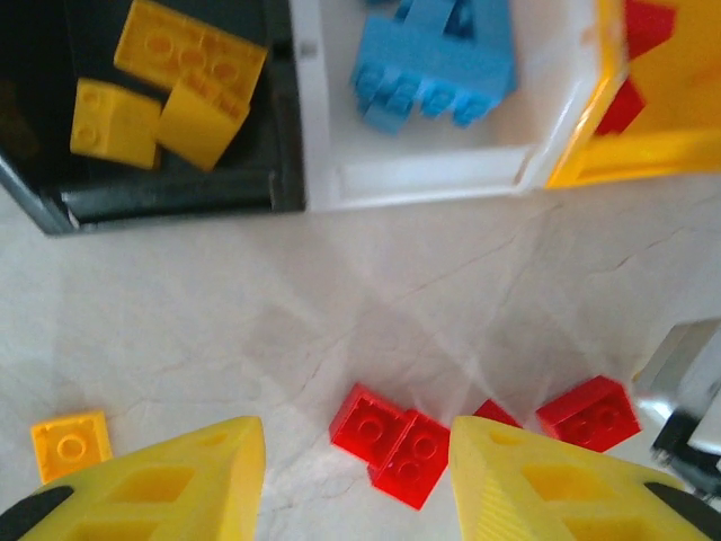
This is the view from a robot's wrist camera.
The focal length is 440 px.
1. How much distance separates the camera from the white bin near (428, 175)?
I'd estimate 0.208 metres.
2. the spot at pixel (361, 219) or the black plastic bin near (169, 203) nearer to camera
That's the black plastic bin near (169, 203).
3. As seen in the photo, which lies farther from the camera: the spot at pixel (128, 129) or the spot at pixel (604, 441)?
It would be the spot at pixel (604, 441).
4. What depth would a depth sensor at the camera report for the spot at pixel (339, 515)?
I'd estimate 0.258 metres.
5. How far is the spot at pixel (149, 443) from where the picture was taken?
Maybe 0.242 metres.
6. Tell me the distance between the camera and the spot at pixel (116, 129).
It's roughly 0.202 metres from the lens.
